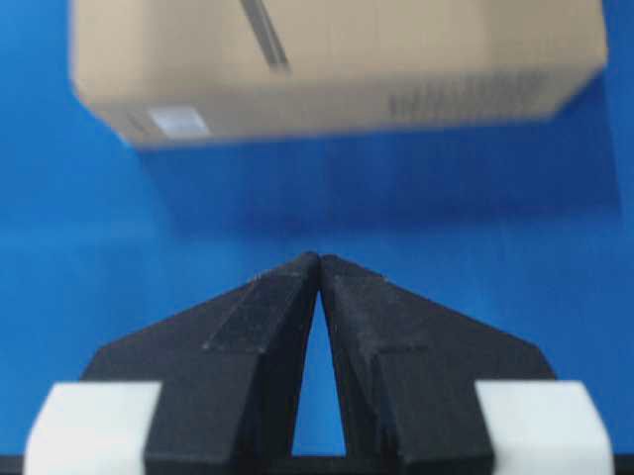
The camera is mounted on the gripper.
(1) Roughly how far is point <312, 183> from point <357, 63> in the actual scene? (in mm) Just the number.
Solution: 76
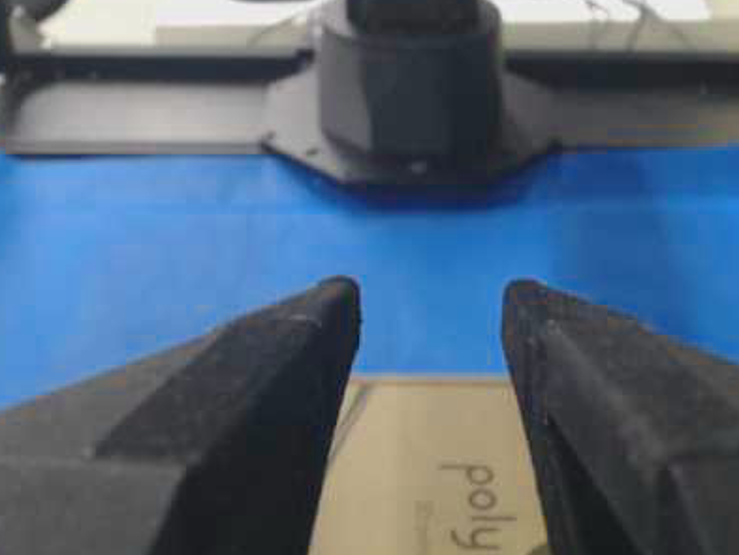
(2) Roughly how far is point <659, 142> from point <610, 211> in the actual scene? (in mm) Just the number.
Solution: 78
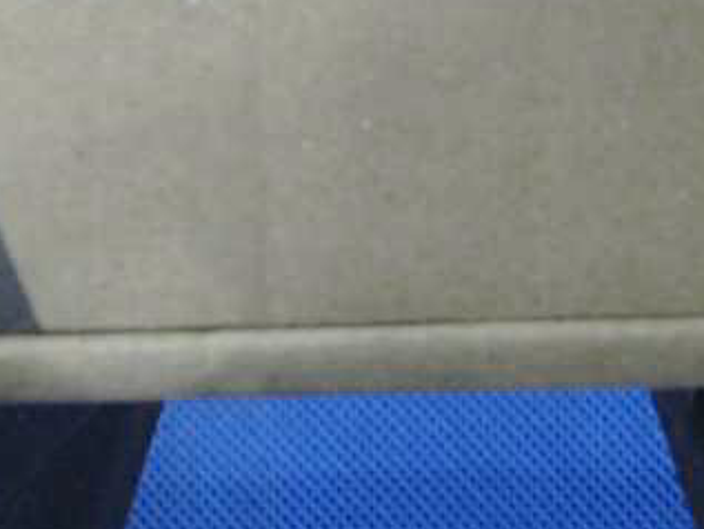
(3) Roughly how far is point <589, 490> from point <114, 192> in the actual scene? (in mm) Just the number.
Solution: 116
